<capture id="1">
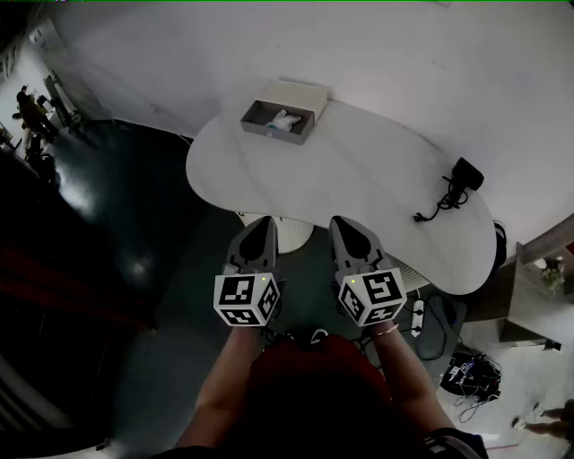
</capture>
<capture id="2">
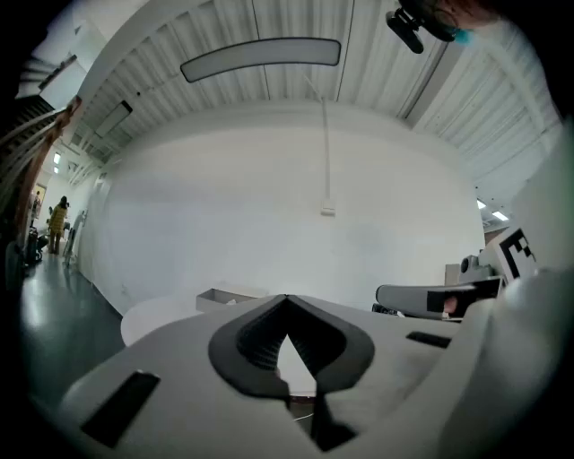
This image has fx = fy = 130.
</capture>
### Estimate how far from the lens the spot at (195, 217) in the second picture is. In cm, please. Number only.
85.6

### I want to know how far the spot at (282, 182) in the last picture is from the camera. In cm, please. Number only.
87.9

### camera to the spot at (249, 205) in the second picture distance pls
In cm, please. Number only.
85.2

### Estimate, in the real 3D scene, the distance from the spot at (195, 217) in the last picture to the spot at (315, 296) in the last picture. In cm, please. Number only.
94.8

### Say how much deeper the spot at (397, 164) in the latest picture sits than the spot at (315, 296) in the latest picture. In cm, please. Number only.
17.4

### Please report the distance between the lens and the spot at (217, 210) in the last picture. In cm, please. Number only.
85.8

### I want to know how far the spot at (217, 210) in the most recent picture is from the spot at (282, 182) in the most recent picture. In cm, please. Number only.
47.8

